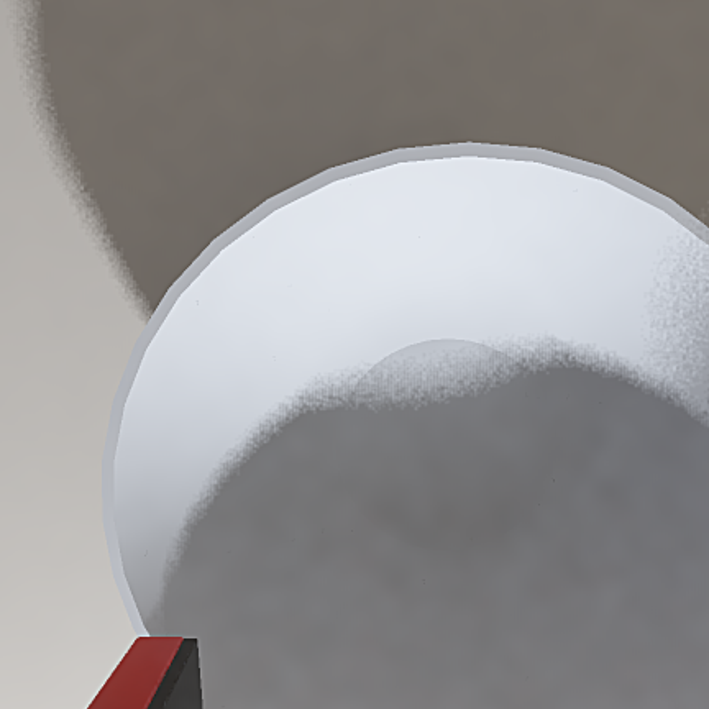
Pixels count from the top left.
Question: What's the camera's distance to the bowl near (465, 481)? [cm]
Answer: 23.5 centimeters.

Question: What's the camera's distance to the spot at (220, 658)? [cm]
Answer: 20.2 centimeters.

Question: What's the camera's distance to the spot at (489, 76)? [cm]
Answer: 21.7 centimeters.

